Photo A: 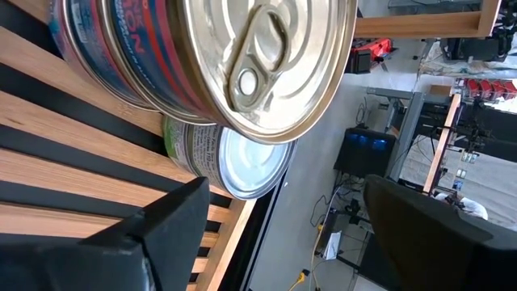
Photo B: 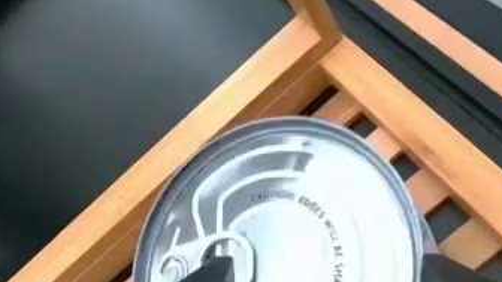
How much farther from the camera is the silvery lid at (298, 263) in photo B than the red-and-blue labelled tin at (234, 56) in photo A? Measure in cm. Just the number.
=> 5.6
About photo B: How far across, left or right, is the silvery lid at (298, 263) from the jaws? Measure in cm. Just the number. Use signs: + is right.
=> -0.4
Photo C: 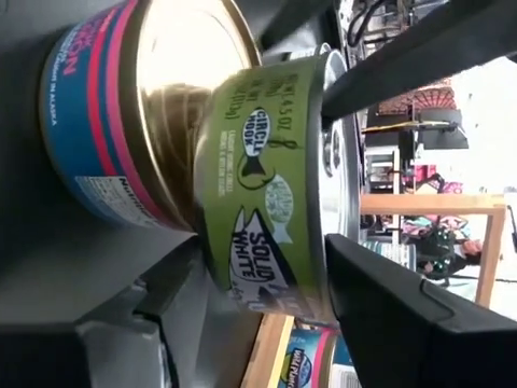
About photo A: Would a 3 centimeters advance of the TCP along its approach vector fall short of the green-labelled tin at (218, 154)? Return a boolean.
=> True
